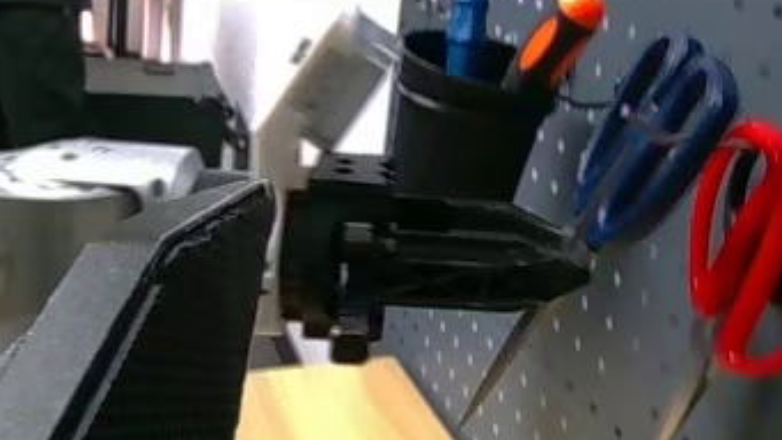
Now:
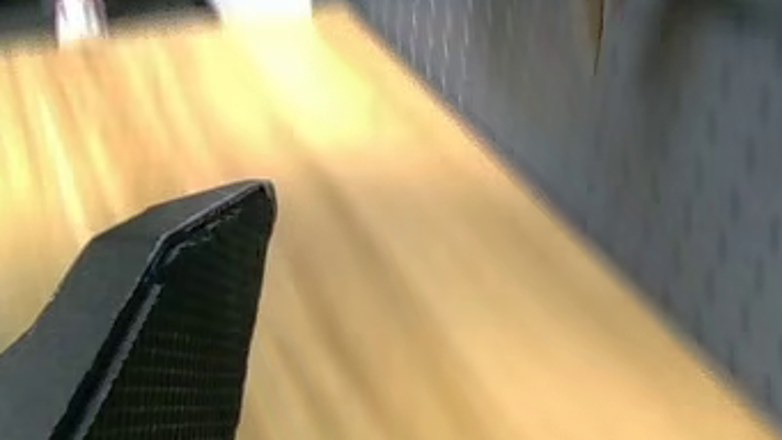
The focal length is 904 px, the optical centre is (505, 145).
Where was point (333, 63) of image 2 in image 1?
[376, 429]
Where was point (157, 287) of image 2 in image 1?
on the gripper
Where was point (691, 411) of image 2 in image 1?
out of view
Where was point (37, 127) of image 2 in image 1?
out of view
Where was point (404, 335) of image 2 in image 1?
out of view
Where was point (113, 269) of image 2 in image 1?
on the gripper
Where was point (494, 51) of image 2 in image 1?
out of view
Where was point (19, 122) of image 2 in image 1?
out of view
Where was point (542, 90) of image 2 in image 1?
out of view
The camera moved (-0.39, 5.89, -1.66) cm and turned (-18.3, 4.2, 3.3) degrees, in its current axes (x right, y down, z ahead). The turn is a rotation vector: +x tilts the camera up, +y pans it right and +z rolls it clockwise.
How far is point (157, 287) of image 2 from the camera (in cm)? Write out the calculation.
In image 1: it moves with the camera, so can't triangulate
Depth by eye ≈ 7.2 cm
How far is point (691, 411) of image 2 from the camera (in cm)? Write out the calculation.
In image 1: out of view, so can't triangulate
Depth by eye ≈ 39.5 cm
